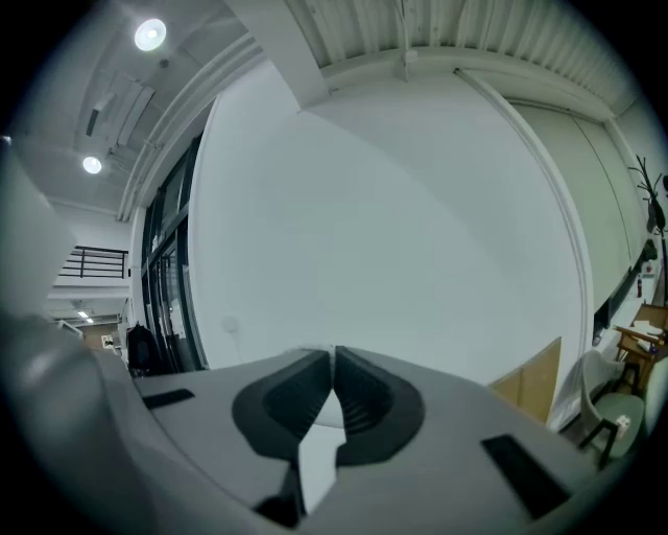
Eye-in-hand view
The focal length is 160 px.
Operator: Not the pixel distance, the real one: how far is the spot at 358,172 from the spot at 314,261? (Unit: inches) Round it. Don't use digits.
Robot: seventeen inches
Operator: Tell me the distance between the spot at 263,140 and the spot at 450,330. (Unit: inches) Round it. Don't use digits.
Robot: fifty-six inches
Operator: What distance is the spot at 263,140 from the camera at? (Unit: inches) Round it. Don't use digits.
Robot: thirty-one inches
